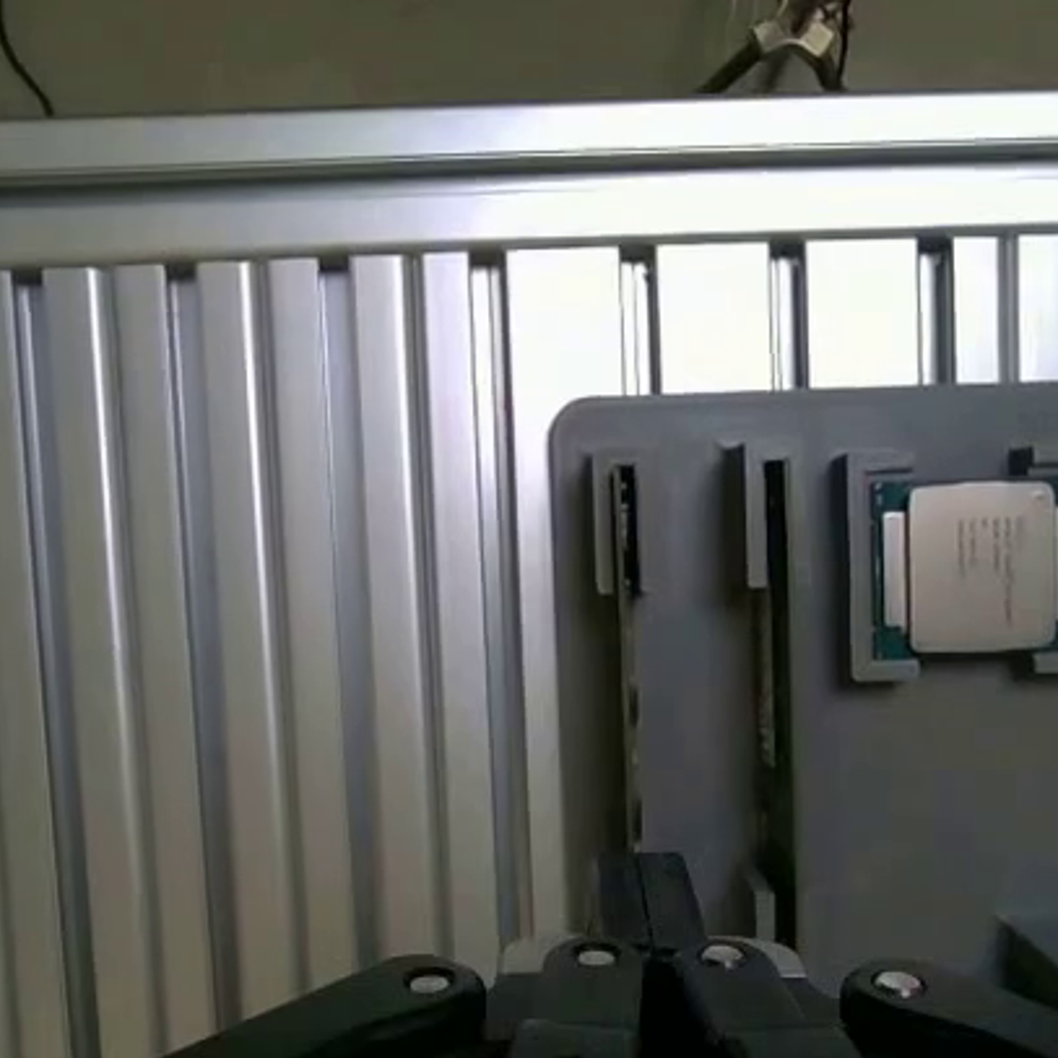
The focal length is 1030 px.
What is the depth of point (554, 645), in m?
0.274
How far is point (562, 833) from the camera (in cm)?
27.8
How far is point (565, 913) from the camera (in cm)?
27.9
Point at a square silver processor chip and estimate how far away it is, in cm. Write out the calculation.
Pixel: (978, 536)
Opposite edges: (980, 484), (984, 651)
Apparent size = sqrt((984 - 980)^2 + (651 - 484)^2) = 167 px
True size: about 4.2 cm
Depth = focal length * true size / apparent size = 1030 * 4.2 / 167 = 25.9 cm
